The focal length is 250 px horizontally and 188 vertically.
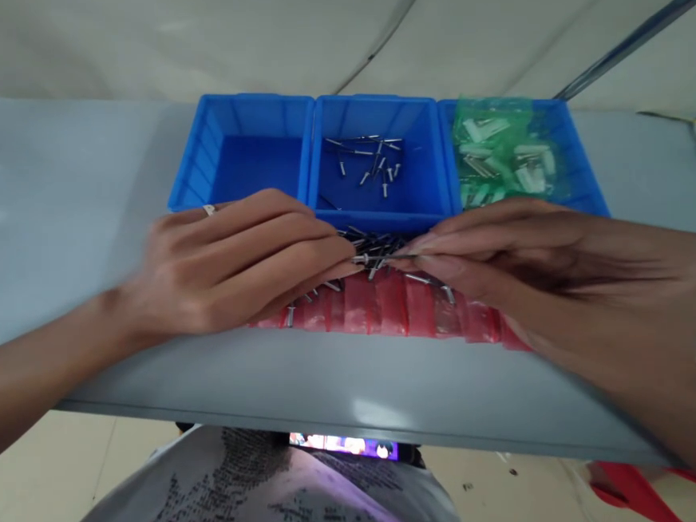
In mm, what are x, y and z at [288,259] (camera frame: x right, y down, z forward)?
(-24, -1, 96)

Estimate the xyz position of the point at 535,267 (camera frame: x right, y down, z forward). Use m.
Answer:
(0.093, 0.004, 0.156)

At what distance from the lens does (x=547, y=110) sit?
9.42 inches

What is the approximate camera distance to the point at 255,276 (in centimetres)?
9.0

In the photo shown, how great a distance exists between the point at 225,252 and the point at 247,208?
0.028m

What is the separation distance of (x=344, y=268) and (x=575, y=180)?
0.679 feet

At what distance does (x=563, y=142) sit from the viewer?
0.228 m

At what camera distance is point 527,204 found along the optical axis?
4.97 inches

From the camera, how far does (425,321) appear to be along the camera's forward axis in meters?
0.198

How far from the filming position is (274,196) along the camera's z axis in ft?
0.338

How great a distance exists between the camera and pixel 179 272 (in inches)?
3.21

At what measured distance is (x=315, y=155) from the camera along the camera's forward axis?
0.183 metres

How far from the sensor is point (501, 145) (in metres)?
0.215

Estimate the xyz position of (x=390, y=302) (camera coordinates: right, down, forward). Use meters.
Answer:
(0.028, 0.039, 0.198)
